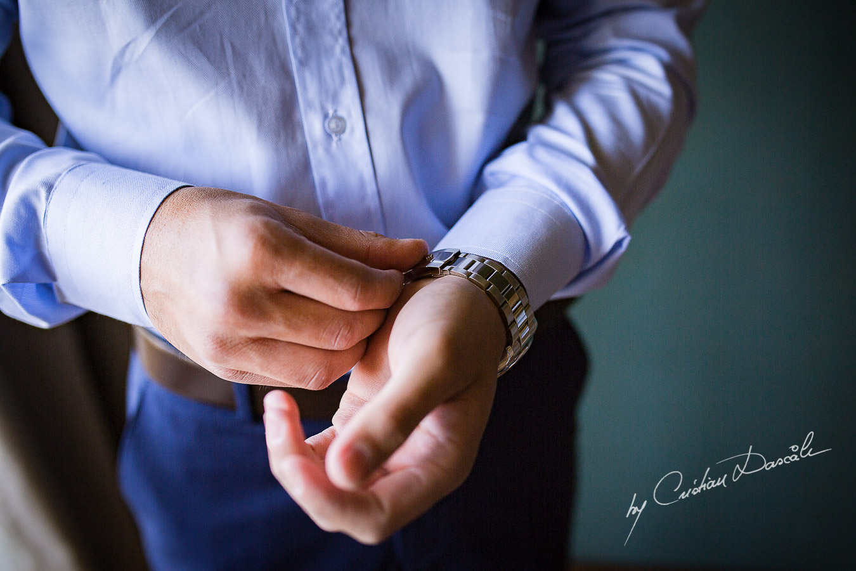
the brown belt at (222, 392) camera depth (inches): 14.3
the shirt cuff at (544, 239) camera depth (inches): 12.5
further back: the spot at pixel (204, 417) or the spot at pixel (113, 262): spot at pixel (204, 417)
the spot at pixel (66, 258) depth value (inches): 11.3
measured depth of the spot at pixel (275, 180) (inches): 12.7
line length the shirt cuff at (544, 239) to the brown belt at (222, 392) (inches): 8.4
